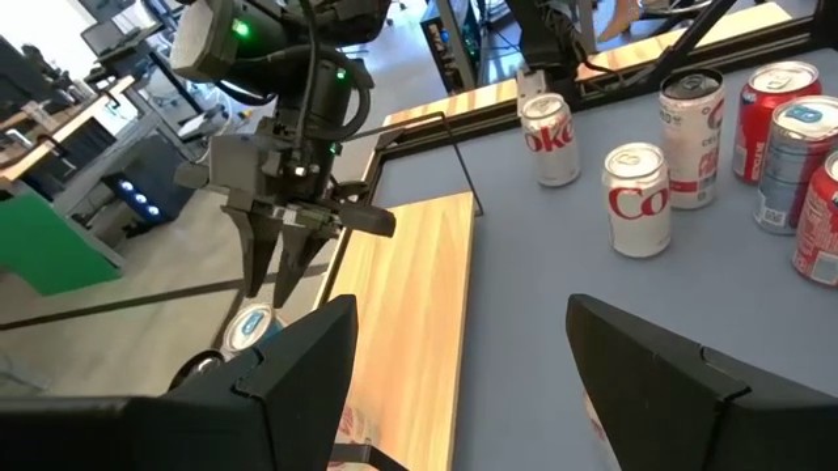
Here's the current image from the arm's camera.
**Question:** What three-part shift, in the hand's frame, reaches the slim can near x=804, y=124?
**Answer:** Right by 0.324 m / up by 0.024 m / forward by 0.285 m.

**Question:** Operator check: the Diet Coke can near x=635, y=181 left or right of TCP?
**Answer:** Right.

**Question:** how far is the Diet Coke can near x=635, y=181 in front of gripper along the direction its pointing
**Answer:** Approximately 0.318 m.

